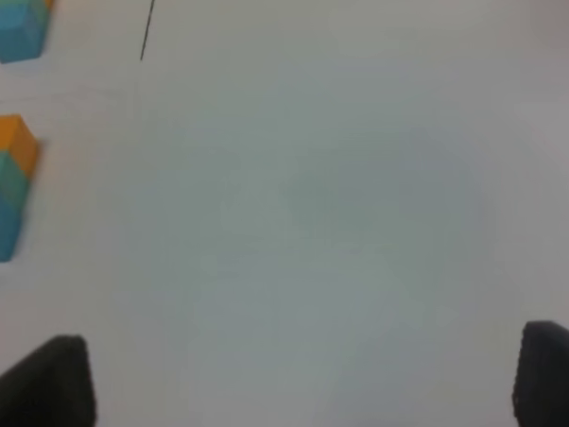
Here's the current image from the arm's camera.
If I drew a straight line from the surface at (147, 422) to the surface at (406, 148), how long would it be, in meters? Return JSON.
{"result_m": 0.284}

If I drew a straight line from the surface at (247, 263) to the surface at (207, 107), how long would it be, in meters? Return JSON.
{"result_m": 0.174}

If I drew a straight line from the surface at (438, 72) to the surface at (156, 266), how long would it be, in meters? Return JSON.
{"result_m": 0.305}

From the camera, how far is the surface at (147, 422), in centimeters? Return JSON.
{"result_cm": 34.5}

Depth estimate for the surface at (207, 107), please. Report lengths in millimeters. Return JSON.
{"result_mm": 515}

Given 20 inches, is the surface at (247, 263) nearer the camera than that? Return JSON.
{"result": true}

